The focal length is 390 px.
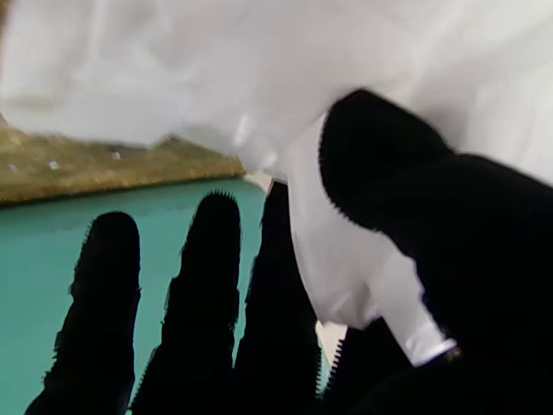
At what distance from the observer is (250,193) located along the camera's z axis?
26.0cm

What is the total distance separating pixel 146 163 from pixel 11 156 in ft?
0.20

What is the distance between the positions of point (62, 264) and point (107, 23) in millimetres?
133

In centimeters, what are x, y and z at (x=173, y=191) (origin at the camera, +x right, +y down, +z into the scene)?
(-6.0, -1.0, 22.4)

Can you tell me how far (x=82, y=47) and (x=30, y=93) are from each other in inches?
0.96

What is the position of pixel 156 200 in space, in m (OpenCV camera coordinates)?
(-0.067, -0.004, 0.216)

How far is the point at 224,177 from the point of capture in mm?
252

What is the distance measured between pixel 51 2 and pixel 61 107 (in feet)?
0.14

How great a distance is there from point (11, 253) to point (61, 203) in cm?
3.1

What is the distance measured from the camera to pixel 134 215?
205 millimetres

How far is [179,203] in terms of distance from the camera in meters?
0.22

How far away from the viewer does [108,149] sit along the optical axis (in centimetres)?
15.4

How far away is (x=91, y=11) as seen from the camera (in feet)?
0.26

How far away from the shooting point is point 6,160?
0.13 meters

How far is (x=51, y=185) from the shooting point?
0.567ft

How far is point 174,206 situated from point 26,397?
110 mm

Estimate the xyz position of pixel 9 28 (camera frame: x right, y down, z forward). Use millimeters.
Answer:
(-54, -36, 76)

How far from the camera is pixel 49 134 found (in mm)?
124

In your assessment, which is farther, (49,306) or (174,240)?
(174,240)
